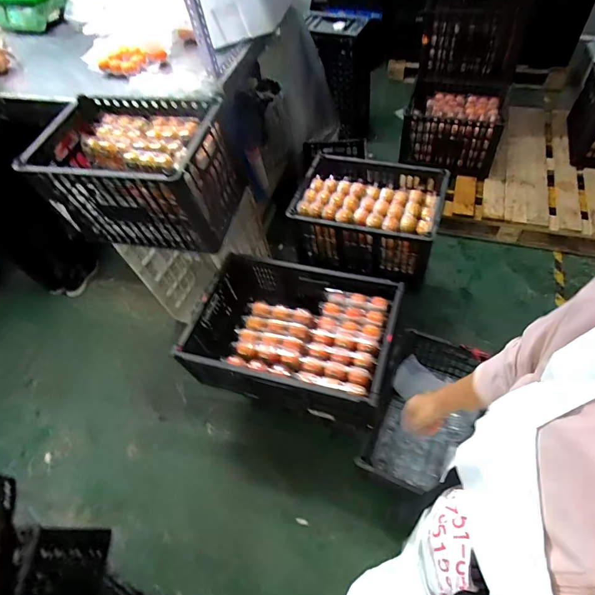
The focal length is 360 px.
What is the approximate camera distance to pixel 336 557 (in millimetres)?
1103

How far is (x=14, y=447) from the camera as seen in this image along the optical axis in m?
1.52

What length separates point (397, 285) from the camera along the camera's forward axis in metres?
1.03

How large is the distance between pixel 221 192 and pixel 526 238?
1285 mm

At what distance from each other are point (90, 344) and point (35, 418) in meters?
0.35

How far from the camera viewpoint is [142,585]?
3.800 feet

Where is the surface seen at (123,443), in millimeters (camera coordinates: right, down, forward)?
(-633, 547, 1391)

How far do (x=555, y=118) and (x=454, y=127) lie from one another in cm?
60.5

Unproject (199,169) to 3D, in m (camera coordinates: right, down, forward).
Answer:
(-0.252, -0.337, 1.014)

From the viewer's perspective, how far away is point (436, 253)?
1606mm

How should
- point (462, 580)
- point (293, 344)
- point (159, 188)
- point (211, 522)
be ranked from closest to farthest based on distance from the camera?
point (462, 580), point (159, 188), point (293, 344), point (211, 522)

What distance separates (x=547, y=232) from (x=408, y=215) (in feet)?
2.64

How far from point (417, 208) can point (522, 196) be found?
0.75 m

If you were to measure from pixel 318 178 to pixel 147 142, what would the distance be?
528mm

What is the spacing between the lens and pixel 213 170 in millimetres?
1071

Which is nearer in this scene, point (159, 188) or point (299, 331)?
point (159, 188)

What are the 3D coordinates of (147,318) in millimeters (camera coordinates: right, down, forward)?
(-661, 101, 1708)

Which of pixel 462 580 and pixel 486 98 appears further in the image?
pixel 486 98

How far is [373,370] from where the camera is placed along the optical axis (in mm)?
962

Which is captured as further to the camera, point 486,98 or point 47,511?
point 486,98

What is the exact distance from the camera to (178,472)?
1313 mm

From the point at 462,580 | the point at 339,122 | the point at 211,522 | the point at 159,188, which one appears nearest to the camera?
the point at 462,580

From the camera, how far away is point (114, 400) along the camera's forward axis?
1.53 metres
